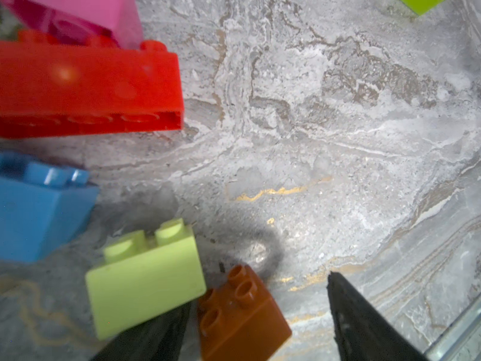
Query: Sideways distance, fingertips to the blue brick @ (36, 198)?
Result: left: 6.2 cm
Query: wrist camera vertical offset from the gripper axis to the blue brick @ (36, 198)
Result: up: 5.6 cm
Query: Give the straight-line distance between the orange brick @ (244, 328) and the tool tip.
Result: 2.0 cm
